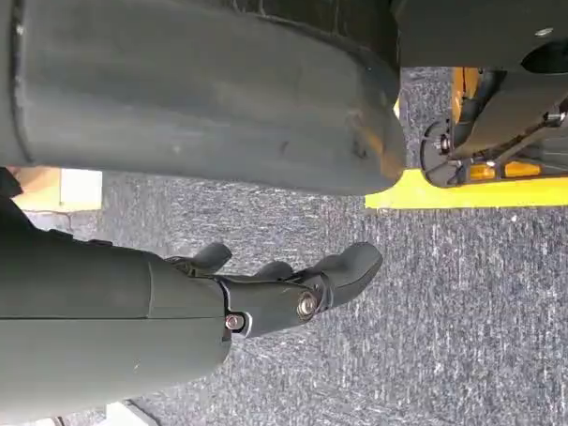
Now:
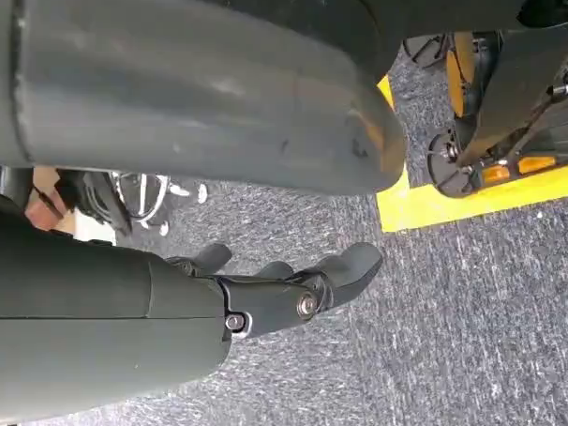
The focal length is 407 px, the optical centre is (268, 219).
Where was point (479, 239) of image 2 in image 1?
[453, 231]
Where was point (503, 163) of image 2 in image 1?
[491, 165]
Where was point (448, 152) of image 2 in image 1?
[441, 144]
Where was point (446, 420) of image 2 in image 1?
[389, 387]
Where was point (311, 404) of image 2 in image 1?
[271, 353]
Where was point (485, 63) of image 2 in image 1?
[487, 83]
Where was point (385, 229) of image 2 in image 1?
[368, 204]
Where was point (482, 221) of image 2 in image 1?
[459, 215]
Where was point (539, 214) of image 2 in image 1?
[513, 218]
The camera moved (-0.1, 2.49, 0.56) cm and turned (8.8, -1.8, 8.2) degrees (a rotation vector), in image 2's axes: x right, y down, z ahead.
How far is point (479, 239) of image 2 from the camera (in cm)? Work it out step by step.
Same point in image 1: (453, 231)
Lens distortion: small
With the camera's turn undone = (453, 231) rotated by (-8.8, 1.8, -8.2) degrees = (475, 266)
Shift in y = 266 − 239 = 27 px
Pixels from centre = 266 − 219 = 47 px
Depth = (focal length × move down − pixels from centre × move ahead) / shift = (407 × 2.49 − 47 × 0.56) / 27 = (1013.43 − 26.32) / 27 = 987.11 / 27 = 36.6 cm
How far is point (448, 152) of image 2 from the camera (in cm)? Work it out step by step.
Same point in image 1: (441, 144)
Lens distortion: small
With the camera's turn undone = (441, 144) rotated by (-8.8, 1.8, -8.2) degrees = (444, 182)
Shift in y = 182 − 152 = 30 px
Pixels from centre = 182 − 219 = -37 px
Depth = (focal length × move down − pixels from centre × move ahead) / shift = (407 × 2.49 − (-37) × 0.56) / 30 = (1013.43 − (-20.72)) / 30 = 1034.15 / 30 = 34.5 cm
